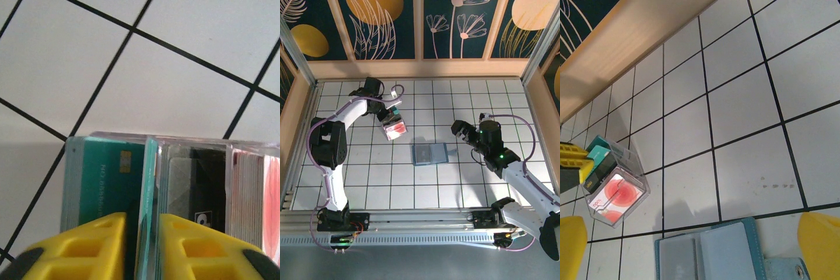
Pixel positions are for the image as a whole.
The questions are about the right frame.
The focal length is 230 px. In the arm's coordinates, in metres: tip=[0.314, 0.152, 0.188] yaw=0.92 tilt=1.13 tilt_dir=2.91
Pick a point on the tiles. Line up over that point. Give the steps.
Tiles: pixel (686, 125)
Spot straight below the gripper: (815, 249)
Gap right in the image ≈ -0.144 m
Gap up in the image ≈ 0.194 m
Image right, in the arm's axes = (cos(yaw), sin(yaw)) = (cos(0.92), sin(0.92)) = (0.606, 0.796)
Image up, in the arm's axes = (-sin(yaw), cos(yaw)) = (-0.796, 0.606)
Move = gap right × image right + gap up × image up = -0.144 × (0.606, 0.796) + 0.194 × (-0.796, 0.606) = (-0.242, 0.003) m
Target = tip + move = (0.314, 0.152) + (-0.242, 0.003) = (0.072, 0.155) m
Length of the move = √((-0.242)² + 0.003²) = 0.242 m
Lined up already (within 0.02 m)? 0.242 ≥ 0.02, so no
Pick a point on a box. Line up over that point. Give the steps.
Box: pixel (621, 195)
Spot straight below the gripper: (815, 249)
Gap right in the image ≈ -0.264 m
Gap up in the image ≈ 0.094 m
Image right, in the arm's axes = (cos(yaw), sin(yaw)) = (cos(0.92), sin(0.92)) = (0.606, 0.796)
Image up, in the arm's axes = (-sin(yaw), cos(yaw)) = (-0.796, 0.606)
Move = gap right × image right + gap up × image up = -0.264 × (0.606, 0.796) + 0.094 × (-0.796, 0.606) = (-0.235, -0.153) m
Target = tip + move = (0.314, 0.152) + (-0.235, -0.153) = (0.079, -0.001) m
Length of the move = √((-0.235)² + (-0.153)²) = 0.280 m
Lined up already (within 0.02 m)? 0.280 ≥ 0.02, so no
